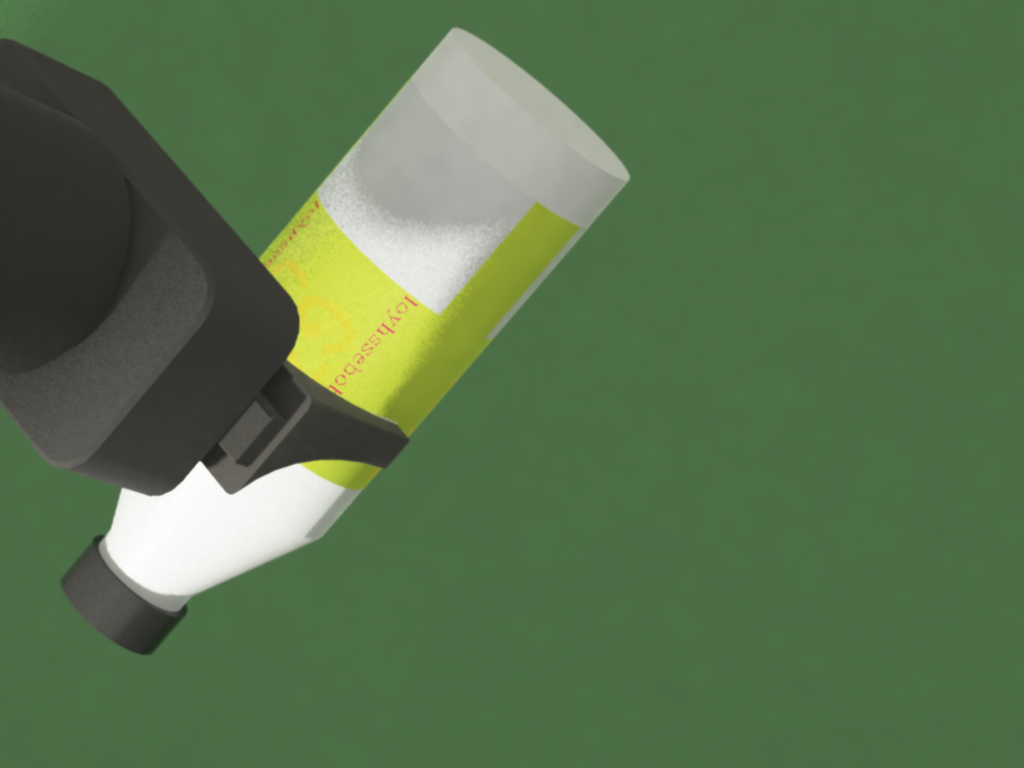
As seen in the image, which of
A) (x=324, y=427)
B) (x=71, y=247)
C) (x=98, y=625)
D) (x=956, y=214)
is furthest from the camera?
(x=956, y=214)

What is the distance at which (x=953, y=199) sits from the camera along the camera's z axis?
1.97 metres

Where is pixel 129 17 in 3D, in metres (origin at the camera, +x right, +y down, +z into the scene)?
(-0.228, -0.219, 2.053)

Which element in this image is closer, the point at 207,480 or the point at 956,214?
the point at 207,480

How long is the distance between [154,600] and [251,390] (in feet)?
0.38

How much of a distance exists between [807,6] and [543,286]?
0.23m

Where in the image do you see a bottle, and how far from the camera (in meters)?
[373, 314], 0.813 meters

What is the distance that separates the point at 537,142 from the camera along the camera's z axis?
2.633 feet

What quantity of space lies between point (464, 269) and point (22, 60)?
0.12 m

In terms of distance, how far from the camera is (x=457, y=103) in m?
0.81

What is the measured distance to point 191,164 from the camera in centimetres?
202.6

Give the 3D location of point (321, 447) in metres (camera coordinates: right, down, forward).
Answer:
(-0.044, 0.015, 0.793)

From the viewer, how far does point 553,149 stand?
804 millimetres

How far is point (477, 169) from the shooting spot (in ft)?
2.64

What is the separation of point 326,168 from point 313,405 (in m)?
1.27

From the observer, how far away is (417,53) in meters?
2.03

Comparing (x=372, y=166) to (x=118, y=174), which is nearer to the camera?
(x=118, y=174)

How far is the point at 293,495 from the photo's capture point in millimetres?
828
